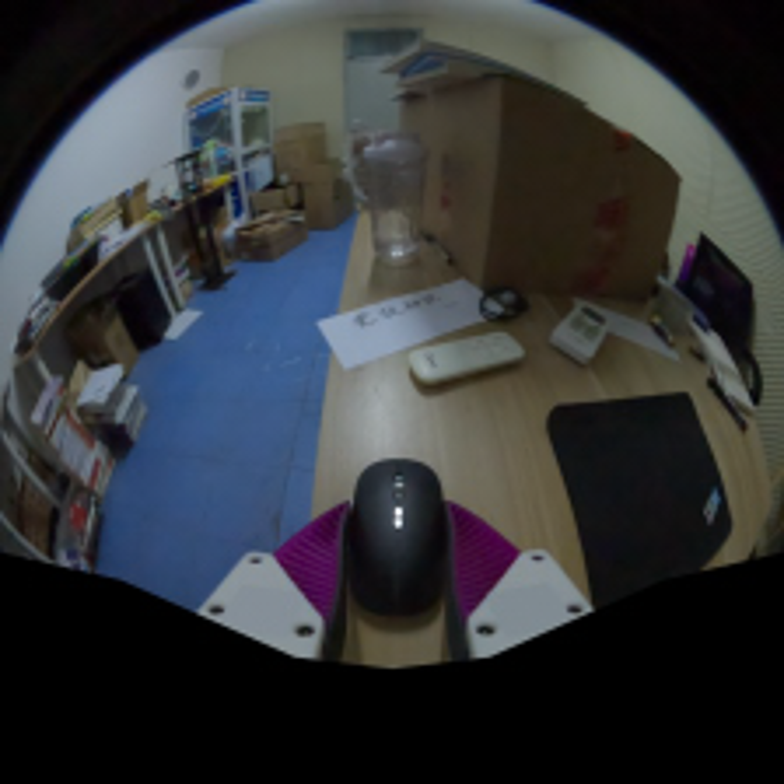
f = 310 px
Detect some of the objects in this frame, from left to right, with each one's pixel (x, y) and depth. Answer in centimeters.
- large cardboard box: [271, 236], 201.7 cm
- large cardboard box: [285, 197], 226.9 cm
- large cardboard box: [295, 148], 205.8 cm
- large cardboard box: [327, 194], 238.1 cm
- white paper sheet: [390, 327], 33.3 cm
- clear plastic pitcher: [397, 162], 31.3 cm
- white remote control: [488, 351], 28.6 cm
- white calculator: [582, 330], 31.0 cm
- white paper sheet: [631, 330], 35.2 cm

